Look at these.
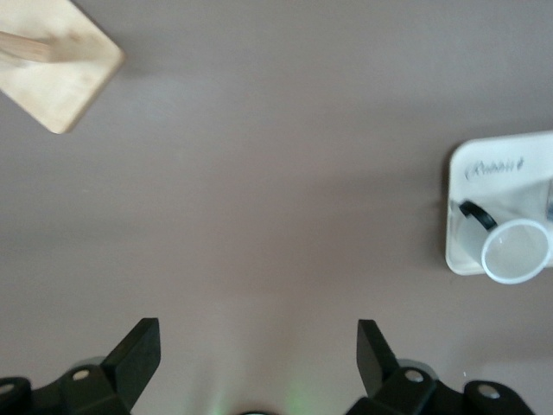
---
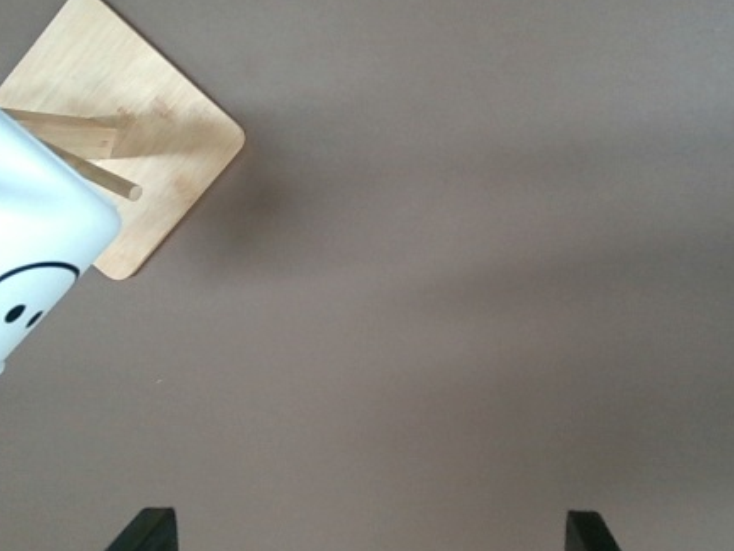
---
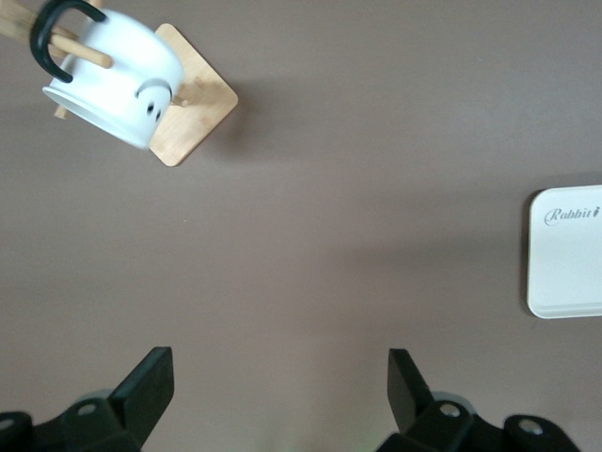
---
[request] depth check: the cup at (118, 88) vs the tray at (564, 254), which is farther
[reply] The tray is further away.
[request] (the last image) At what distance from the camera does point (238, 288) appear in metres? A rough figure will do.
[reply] Estimated at 0.63 metres.
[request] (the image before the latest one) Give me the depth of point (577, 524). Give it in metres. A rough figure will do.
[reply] 0.14 metres, roughly.
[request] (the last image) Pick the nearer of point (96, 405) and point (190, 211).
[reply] Point (96, 405) is nearer the lens.
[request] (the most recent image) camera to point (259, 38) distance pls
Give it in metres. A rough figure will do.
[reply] Somewhere near 0.56 metres.
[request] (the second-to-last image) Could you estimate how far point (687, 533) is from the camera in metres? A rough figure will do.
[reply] 0.58 metres, roughly.
